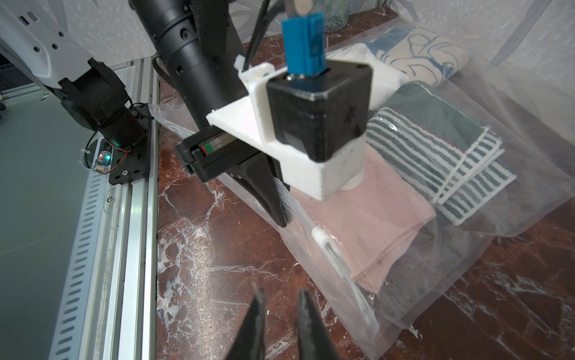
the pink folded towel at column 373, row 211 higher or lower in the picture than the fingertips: higher
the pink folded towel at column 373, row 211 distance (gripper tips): 219 millimeters
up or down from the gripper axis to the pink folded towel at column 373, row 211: down
